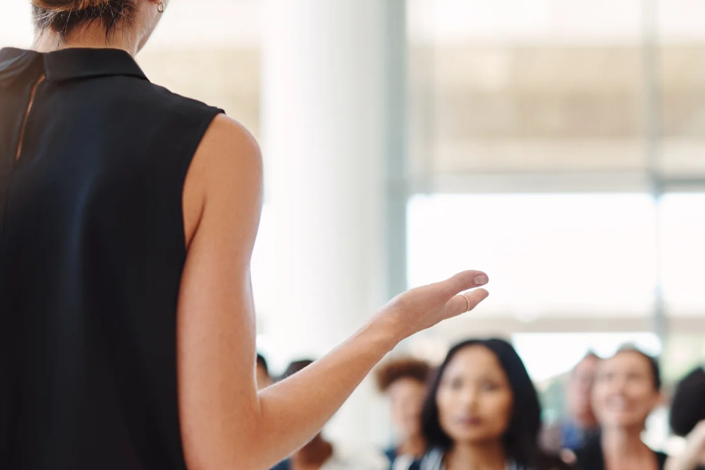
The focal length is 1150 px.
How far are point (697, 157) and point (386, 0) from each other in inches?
80.1

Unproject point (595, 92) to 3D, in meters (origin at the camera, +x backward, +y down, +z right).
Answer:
(-6.83, -0.85, 1.44)

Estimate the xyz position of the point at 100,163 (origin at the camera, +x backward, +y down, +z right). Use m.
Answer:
(-0.88, -0.05, -0.19)

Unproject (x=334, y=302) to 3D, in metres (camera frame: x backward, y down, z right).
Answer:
(-6.17, 0.36, -0.10)

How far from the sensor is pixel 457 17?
698 cm

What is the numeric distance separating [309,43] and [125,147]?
18.2ft

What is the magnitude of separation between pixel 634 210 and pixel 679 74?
0.87 m

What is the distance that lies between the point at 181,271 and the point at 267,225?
18.8ft

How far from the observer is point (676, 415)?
4.06 metres

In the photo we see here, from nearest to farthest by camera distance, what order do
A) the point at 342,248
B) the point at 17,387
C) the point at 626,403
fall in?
the point at 17,387 → the point at 626,403 → the point at 342,248

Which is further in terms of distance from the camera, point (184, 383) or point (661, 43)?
point (661, 43)

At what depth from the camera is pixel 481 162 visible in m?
6.89

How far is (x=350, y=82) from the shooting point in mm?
6345

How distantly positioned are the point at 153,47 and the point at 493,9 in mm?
2215

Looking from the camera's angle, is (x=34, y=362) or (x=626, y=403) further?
(x=626, y=403)

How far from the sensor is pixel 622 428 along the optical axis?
14.1 feet

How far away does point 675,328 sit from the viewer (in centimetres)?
652

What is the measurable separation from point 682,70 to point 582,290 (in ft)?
4.78

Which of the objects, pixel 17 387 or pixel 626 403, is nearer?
pixel 17 387

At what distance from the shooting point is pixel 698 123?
6.71 meters

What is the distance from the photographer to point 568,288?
654 centimetres

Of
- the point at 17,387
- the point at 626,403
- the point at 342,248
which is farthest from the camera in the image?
the point at 342,248

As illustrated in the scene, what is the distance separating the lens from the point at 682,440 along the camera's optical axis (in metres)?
5.49
